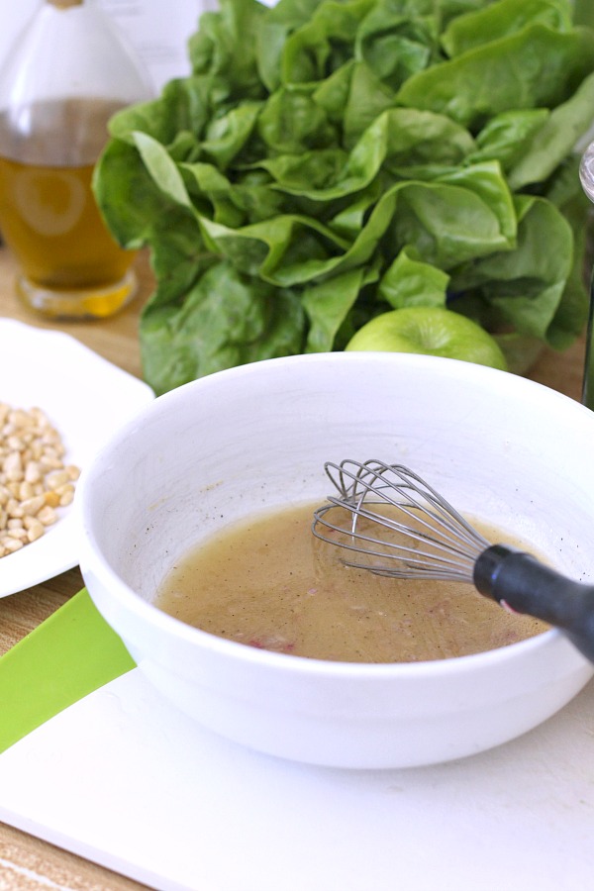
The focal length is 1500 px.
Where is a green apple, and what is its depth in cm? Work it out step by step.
Position in the image: (429, 336)
Opposite edges: (361, 328), (500, 347)
Apparent size = √((500 - 361)² + (347 - 328)²) = 140 px
True size ≈ 7.0 cm
Distance = focal length · true size / apparent size = 1500 · 7.0 / 140 = 75.0 cm
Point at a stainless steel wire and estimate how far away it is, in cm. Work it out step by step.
Position in the image: (395, 523)
Opposite edges: (330, 495), (474, 560)
Apparent size = √((474 - 330)² + (560 - 495)²) = 158 px
True size ≈ 7.1 cm
Distance = focal length · true size / apparent size = 1500 · 7.1 / 158 = 67.4 cm
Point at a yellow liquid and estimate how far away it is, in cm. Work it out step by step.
Position in the image: (327, 600)
Opposite edges: (169, 573), (544, 630)
Apparent size = √((544 - 169)² + (630 - 573)²) = 379 px
True size ≈ 16.0 cm
Distance = focal length · true size / apparent size = 1500 · 16.0 / 379 = 63.3 cm
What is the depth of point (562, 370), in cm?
89.8
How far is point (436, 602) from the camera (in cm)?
63.1
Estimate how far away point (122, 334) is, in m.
0.95
